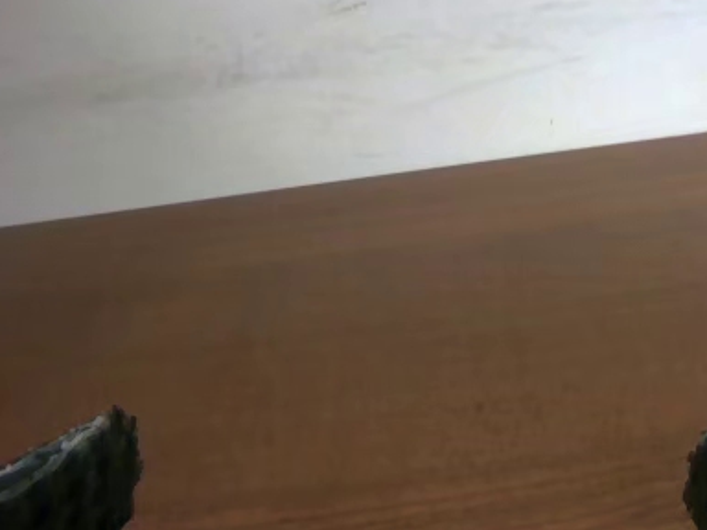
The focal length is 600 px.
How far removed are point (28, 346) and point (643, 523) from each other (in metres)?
0.430

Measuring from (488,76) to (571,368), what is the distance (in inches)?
12.93

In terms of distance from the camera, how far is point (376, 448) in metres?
0.319

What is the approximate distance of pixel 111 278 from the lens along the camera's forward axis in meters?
0.540

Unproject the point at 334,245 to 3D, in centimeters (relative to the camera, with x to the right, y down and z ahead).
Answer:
(-1.5, -1.7, 51.5)

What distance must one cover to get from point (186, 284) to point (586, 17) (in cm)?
42.6

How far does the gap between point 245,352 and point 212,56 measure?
0.992ft

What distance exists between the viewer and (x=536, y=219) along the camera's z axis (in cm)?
48.6

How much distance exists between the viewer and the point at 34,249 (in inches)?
24.57

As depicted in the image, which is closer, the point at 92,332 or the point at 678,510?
the point at 678,510

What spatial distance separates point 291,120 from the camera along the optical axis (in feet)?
1.954

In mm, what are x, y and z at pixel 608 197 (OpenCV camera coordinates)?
(221, -58, 493)

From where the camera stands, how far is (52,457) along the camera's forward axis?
0.274ft

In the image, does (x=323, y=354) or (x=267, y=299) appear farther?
(x=267, y=299)

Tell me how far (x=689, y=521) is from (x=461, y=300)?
0.201 m

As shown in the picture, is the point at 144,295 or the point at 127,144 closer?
the point at 144,295

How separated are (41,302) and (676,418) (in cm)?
48.6

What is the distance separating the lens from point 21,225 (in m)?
0.685

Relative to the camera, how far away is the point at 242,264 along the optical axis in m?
0.518

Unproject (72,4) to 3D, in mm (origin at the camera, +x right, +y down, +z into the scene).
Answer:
(-248, -233, 555)

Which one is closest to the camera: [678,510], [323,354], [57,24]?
[678,510]

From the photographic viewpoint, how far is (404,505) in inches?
11.25

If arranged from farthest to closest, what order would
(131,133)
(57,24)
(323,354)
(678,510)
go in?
(131,133)
(57,24)
(323,354)
(678,510)
